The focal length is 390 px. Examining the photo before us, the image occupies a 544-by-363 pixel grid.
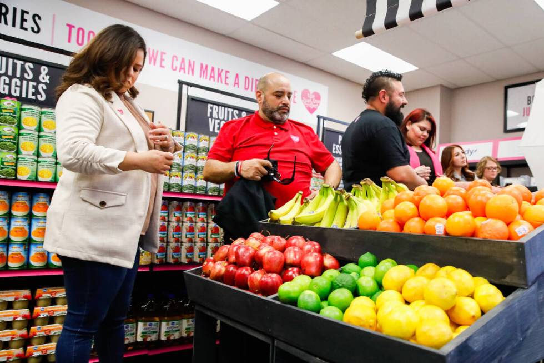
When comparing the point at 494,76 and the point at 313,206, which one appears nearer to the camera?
the point at 313,206

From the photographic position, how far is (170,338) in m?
2.84

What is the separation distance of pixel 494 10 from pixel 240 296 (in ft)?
15.8

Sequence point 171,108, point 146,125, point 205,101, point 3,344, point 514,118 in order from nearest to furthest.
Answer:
point 146,125 < point 3,344 < point 205,101 < point 171,108 < point 514,118

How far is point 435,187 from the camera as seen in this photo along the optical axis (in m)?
1.47

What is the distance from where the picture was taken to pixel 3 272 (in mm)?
2248

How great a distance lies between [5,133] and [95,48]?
3.65 feet

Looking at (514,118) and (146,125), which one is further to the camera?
(514,118)

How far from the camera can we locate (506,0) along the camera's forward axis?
13.9ft

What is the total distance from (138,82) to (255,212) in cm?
328

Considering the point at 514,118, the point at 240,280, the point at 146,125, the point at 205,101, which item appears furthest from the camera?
the point at 514,118

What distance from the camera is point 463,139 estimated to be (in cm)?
709

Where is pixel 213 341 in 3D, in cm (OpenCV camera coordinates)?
(-22, 61, 149)

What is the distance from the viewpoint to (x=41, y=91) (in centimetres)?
262

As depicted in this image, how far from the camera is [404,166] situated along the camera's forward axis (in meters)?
2.25

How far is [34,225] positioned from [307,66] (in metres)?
5.08

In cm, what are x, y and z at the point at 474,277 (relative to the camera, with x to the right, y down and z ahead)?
(55, 26, 105)

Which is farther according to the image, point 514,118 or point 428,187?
point 514,118

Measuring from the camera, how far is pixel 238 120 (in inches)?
101

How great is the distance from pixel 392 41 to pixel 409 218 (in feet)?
15.5

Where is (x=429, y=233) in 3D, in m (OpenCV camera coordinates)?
(0.49, 0.16, 1.21)

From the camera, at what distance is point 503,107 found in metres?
6.58

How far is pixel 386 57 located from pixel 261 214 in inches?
185
